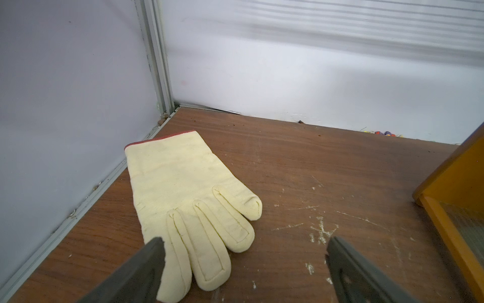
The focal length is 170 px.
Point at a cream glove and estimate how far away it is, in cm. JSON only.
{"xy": [190, 198], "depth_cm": 22.5}
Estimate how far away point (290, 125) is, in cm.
42.8
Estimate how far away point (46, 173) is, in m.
0.227
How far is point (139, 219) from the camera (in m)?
0.196
